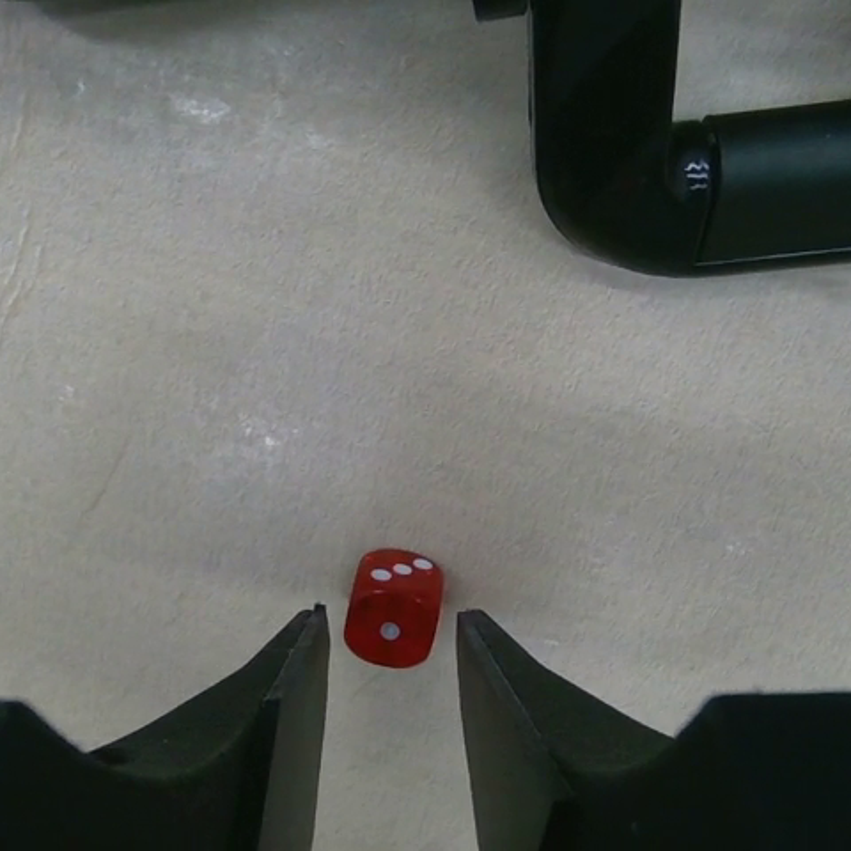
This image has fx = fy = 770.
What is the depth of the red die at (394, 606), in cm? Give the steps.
Physical span ≈ 2.3 cm
Endpoints: (382, 665), (406, 553)
Span in the image = √((406 - 382)² + (665 - 553)²) = 115 px
Depth = focal length × physical span / span in the image = 770 × 2.3 / 115 = 15.4 cm
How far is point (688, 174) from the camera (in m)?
0.110
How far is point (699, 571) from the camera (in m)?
0.156
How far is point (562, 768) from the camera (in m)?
0.065
